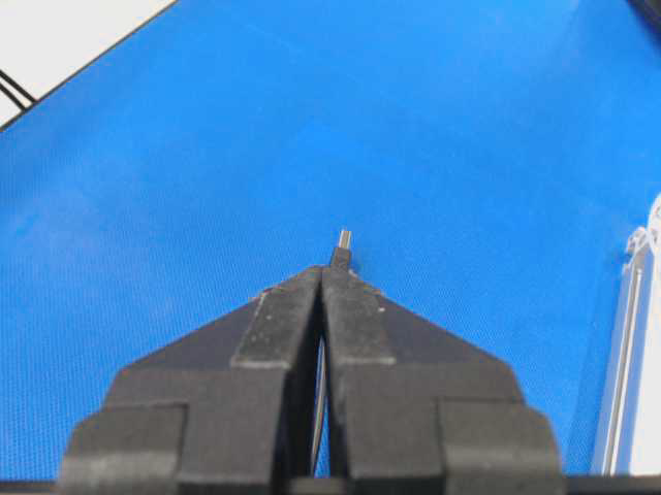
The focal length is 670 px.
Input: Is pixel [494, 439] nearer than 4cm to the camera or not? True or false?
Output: false
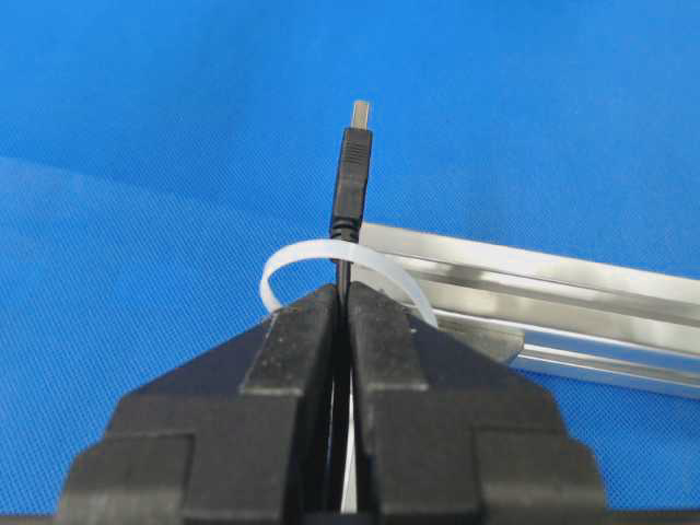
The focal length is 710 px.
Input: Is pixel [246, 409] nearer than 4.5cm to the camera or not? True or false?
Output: false
